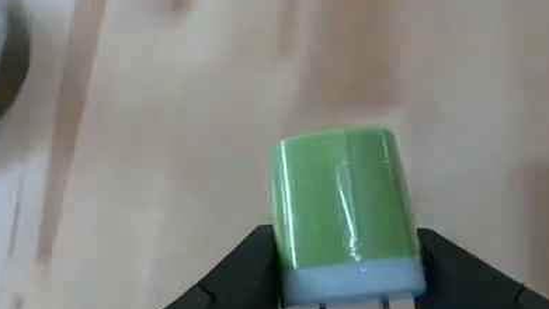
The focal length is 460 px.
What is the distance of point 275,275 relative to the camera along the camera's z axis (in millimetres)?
84

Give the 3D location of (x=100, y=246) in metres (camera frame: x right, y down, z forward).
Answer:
(-0.068, 0.036, 0.182)

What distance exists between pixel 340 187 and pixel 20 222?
0.531ft

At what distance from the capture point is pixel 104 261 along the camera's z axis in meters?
0.179

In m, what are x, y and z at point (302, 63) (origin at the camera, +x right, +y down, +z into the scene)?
(0.012, -0.037, 0.189)

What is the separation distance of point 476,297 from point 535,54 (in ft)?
0.449

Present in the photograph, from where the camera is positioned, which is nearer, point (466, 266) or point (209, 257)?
point (466, 266)

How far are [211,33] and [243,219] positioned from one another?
0.084m

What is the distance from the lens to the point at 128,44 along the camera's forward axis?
209 millimetres

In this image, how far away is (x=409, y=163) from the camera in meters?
0.167

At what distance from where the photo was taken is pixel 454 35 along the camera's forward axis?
17.9 centimetres

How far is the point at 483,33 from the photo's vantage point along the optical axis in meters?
0.177

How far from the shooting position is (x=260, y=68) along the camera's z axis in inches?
7.55

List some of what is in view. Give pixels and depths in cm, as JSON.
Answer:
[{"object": "green plug adapter", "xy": [344, 214], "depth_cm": 8.0}]

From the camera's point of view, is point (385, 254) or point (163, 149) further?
point (163, 149)

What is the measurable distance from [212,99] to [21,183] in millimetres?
89

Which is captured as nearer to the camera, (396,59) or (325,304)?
(325,304)

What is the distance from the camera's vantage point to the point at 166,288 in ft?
0.561
